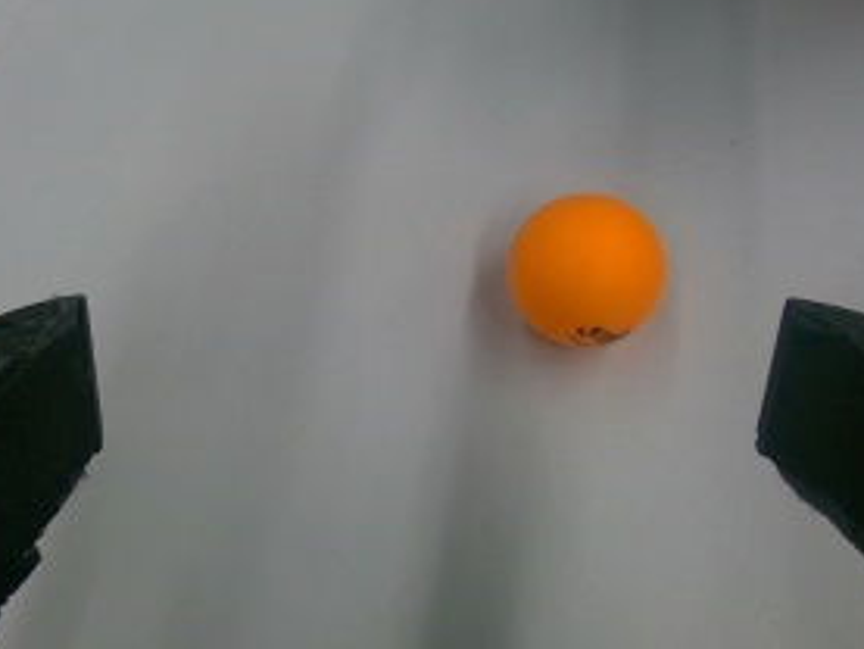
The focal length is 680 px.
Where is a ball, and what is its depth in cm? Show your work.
Pixel: (587, 269)
Edges: (506, 269), (665, 269)
Apparent span = 665 − 506 = 159 px
True span ≈ 3.9 cm
Depth = focal length × true span / apparent span = 680 × 3.9 / 159 = 16.7 cm
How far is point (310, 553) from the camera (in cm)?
18.3
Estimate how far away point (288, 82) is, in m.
0.25
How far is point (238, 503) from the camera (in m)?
0.19
